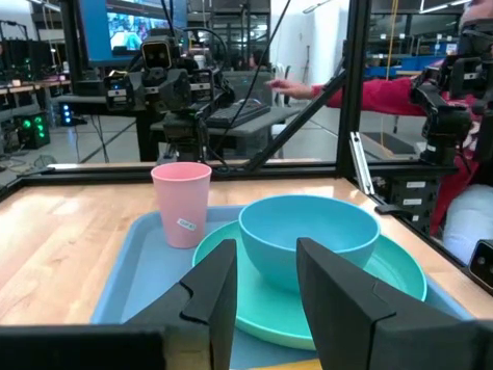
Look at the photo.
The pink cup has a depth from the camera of 46.0 centimetres.
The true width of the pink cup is 6.6 centimetres.
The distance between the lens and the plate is 35.2 centimetres.
